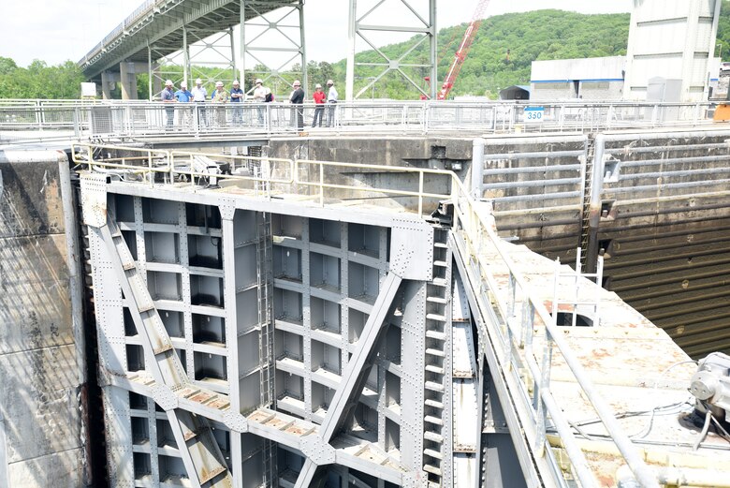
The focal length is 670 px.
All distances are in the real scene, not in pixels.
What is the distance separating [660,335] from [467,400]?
10.7 feet

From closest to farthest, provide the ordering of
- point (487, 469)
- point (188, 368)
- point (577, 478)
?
point (577, 478) < point (487, 469) < point (188, 368)

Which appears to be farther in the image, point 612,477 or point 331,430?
point 331,430

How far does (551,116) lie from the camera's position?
19438mm

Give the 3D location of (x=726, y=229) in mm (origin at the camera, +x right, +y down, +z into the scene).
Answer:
(9544, -395, 17688)

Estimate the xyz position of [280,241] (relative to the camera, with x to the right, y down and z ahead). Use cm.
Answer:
(-145, -5, 1148)

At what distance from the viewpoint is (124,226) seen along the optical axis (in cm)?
1242

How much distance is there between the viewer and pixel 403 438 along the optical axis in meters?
9.65

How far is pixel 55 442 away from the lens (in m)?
12.6

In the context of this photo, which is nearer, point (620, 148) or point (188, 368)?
point (188, 368)

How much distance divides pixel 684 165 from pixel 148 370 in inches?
544

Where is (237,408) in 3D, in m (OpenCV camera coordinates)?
(-2.10, 2.71, 11.04)

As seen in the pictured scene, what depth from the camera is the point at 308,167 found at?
51.9ft

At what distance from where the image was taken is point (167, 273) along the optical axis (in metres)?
12.4

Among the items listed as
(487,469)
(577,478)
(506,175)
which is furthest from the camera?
(506,175)

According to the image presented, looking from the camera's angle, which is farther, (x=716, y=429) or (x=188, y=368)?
(x=188, y=368)

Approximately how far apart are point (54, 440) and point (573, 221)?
11925 mm

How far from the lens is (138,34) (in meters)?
51.4

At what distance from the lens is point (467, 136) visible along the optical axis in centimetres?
1608

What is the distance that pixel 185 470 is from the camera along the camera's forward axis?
1279 cm

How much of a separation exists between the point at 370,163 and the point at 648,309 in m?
7.82

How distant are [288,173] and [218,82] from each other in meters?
6.48

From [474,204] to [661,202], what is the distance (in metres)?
11.2
